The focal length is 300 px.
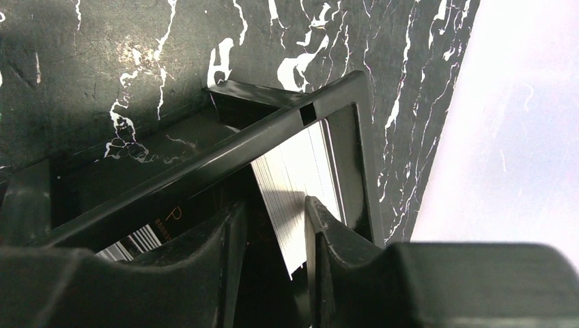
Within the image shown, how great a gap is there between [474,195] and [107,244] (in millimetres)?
388

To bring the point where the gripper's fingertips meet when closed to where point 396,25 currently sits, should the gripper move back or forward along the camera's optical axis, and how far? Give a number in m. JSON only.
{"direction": "forward", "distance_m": 0.095}

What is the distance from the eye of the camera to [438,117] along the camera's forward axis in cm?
33.6

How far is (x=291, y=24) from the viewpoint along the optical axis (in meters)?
0.183

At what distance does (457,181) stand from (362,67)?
227 millimetres

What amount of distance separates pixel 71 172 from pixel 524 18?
42.9cm

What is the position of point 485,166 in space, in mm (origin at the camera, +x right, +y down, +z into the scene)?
(230, -1, 346)

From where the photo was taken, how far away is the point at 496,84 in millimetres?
336

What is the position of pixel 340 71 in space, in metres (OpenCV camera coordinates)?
(0.038, -0.071, 0.220)

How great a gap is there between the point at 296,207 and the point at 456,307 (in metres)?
0.107

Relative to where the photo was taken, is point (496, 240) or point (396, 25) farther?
point (496, 240)

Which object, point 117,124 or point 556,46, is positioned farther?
point 556,46

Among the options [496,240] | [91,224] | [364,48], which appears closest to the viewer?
[91,224]

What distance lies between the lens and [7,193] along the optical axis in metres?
0.111

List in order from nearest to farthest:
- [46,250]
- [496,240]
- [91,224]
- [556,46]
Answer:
[46,250], [91,224], [556,46], [496,240]

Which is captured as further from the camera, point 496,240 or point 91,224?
point 496,240

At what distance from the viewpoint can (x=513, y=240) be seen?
32.7cm

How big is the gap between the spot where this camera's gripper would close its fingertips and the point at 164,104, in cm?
7.5

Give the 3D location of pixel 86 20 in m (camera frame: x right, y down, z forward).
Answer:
(-0.085, -0.061, 0.122)

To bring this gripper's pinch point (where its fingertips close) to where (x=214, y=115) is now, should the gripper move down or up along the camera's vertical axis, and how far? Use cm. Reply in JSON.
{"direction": "up", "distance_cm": 4.4}

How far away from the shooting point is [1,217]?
0.322 ft

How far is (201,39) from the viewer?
152 millimetres

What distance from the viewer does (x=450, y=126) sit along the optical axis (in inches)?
14.13

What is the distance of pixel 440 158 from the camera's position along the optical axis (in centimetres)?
36.8

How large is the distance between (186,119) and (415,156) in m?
0.260

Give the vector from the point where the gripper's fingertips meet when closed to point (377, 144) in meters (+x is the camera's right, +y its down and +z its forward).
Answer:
(0.090, -0.039, 0.129)

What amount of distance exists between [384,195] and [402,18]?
16.8 cm
